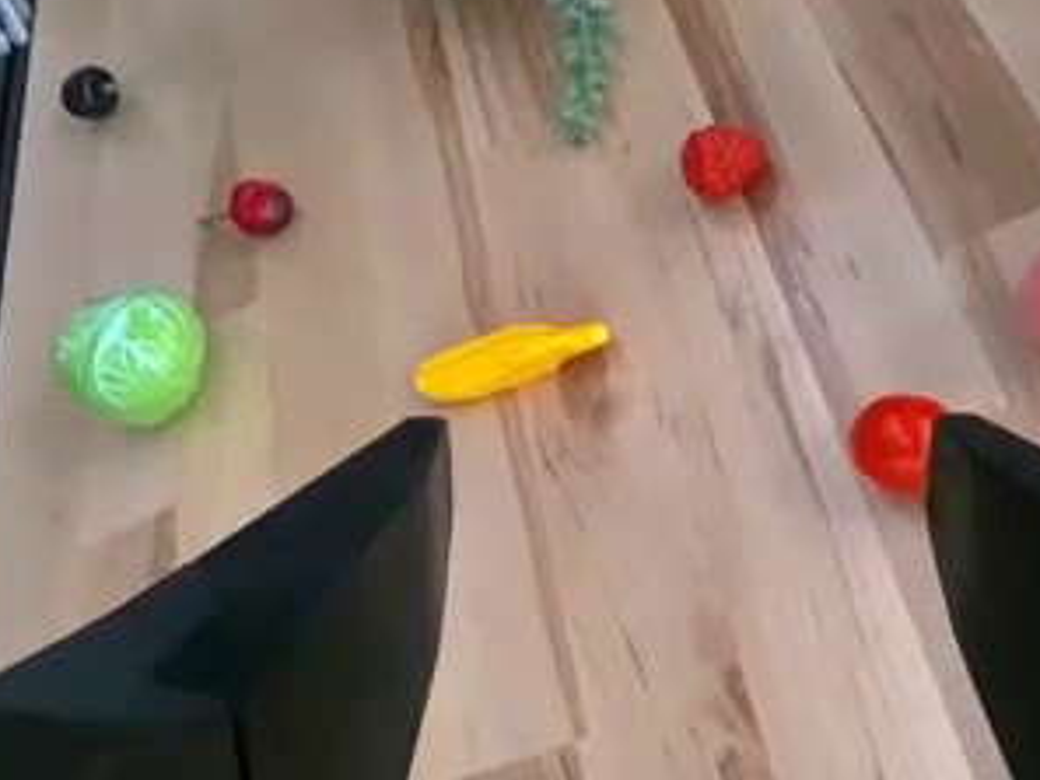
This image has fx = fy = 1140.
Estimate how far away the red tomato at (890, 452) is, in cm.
29.1
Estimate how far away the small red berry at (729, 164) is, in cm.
35.4
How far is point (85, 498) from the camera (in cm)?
41.0
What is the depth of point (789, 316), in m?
0.33
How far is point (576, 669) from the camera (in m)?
0.30
